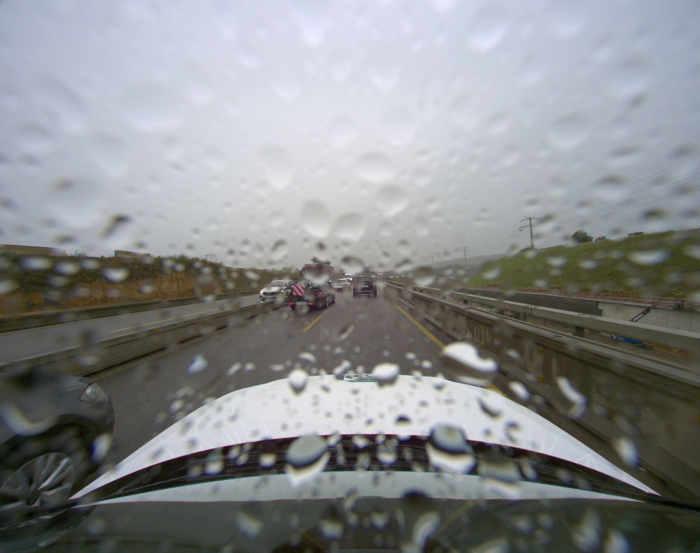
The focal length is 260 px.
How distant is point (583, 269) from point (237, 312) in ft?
252

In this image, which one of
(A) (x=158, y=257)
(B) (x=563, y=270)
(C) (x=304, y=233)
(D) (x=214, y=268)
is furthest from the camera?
(B) (x=563, y=270)

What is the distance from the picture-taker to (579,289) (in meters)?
53.6

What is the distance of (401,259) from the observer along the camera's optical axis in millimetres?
30811

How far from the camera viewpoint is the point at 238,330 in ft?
28.7

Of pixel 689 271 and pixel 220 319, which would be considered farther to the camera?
pixel 689 271

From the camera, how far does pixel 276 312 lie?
10923mm

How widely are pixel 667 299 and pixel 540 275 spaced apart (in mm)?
42786

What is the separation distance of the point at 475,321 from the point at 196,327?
689 centimetres

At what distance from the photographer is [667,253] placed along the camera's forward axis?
44277 mm

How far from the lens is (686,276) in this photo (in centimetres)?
3758

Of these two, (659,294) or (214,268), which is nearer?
(214,268)

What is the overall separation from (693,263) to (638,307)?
11198mm

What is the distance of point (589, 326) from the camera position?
3327 millimetres

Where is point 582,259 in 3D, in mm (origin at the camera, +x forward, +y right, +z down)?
(66690, 57945, -3956)

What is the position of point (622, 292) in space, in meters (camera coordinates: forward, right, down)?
(43.68, 44.69, 2.82)

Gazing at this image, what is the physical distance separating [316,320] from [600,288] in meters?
61.4

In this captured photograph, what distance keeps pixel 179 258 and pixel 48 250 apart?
971 cm

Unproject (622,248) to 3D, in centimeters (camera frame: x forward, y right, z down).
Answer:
(5750, 5878, -584)

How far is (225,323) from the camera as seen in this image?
27.9 ft

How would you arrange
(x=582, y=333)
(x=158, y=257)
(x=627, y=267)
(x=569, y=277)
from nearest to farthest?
(x=582, y=333) < (x=158, y=257) < (x=627, y=267) < (x=569, y=277)

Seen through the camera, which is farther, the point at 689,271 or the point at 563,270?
the point at 563,270

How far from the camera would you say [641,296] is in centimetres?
3690
